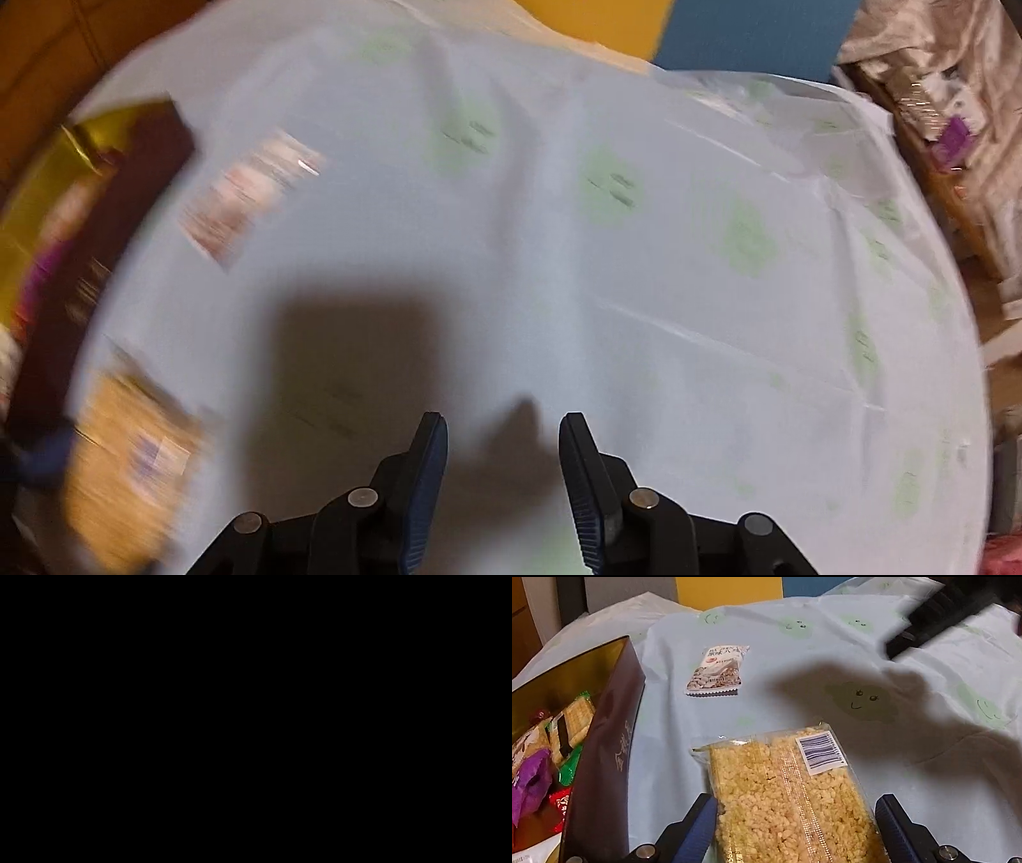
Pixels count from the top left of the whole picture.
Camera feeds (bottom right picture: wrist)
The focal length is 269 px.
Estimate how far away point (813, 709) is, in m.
0.205
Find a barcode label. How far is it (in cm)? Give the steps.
Position in the image: (820, 749)
Edge pixels: (802, 757), (839, 746)
Apparent size = sqrt((839 - 802)^2 + (757 - 746)^2) = 39 px
True size ≈ 2.0 cm
Distance = focal length * true size / apparent size = 269 * 2.0 / 39 = 13.8 cm
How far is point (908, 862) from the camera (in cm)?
7.4
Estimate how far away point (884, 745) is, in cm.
17.6
